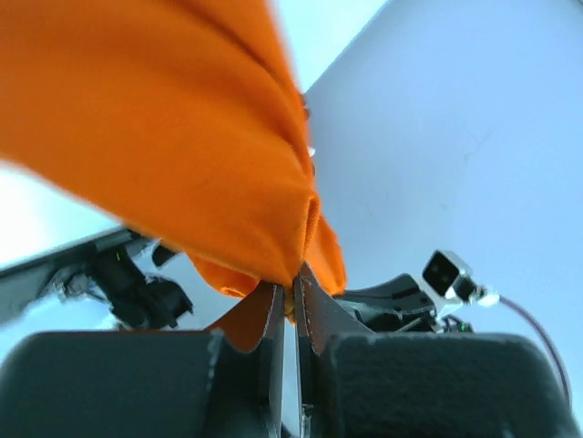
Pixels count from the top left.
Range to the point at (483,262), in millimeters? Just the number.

676

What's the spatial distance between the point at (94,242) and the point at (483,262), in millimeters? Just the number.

664

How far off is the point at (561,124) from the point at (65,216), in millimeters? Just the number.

738

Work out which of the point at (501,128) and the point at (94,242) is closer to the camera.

point at (94,242)

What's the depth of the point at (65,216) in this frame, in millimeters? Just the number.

380

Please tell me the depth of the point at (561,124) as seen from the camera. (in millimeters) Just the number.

588

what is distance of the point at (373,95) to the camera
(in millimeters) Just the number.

667

